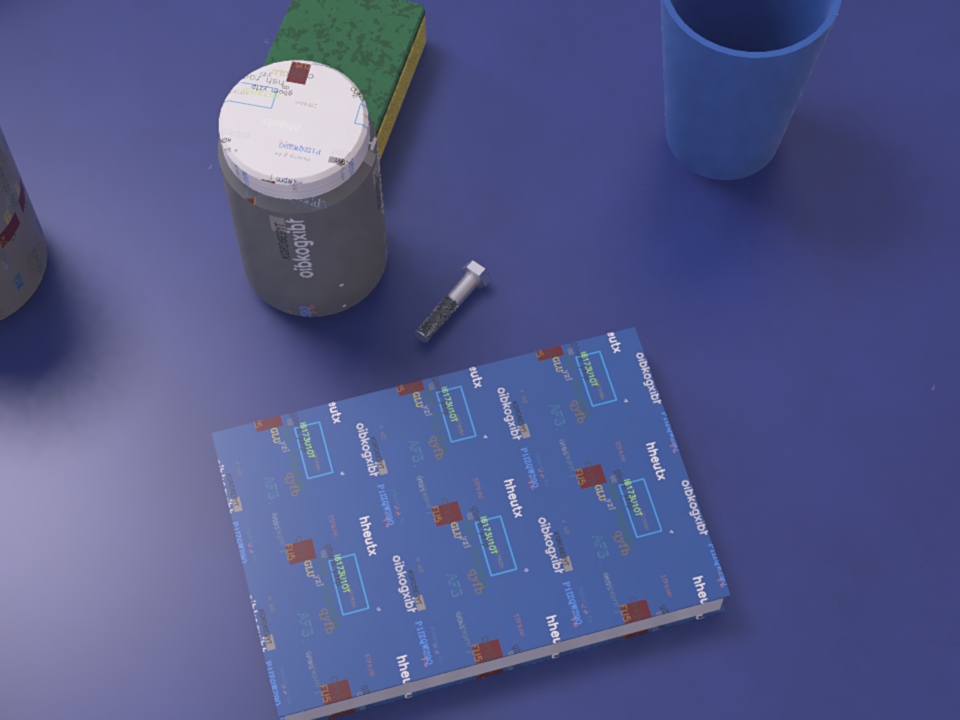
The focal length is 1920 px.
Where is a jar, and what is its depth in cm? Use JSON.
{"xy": [304, 187], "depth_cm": 78.7}
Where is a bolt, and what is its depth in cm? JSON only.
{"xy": [453, 299], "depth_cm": 87.9}
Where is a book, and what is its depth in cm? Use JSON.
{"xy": [465, 526], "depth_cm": 81.7}
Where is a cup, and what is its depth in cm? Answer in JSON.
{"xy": [734, 88], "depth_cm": 83.7}
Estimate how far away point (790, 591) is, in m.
0.82
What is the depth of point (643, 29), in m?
0.96
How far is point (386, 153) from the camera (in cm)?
92.7
